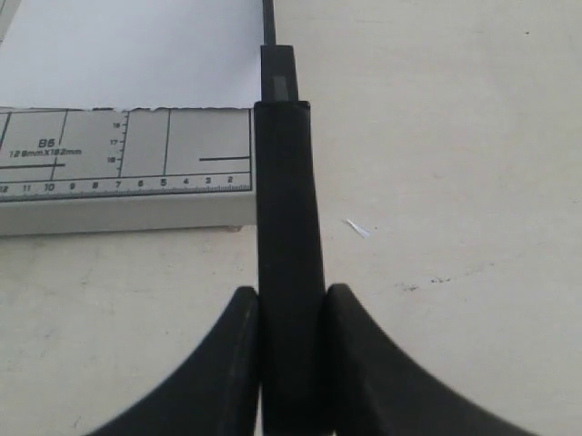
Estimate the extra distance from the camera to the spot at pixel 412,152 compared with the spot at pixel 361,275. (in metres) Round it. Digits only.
0.04
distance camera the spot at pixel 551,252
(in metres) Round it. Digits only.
0.23
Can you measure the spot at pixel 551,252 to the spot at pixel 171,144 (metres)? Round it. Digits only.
0.20
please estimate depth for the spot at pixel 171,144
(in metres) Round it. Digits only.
0.22
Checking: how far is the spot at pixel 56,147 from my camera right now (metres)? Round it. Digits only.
0.21
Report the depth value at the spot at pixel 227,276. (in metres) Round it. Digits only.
0.22
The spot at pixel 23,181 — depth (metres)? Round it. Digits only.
0.20
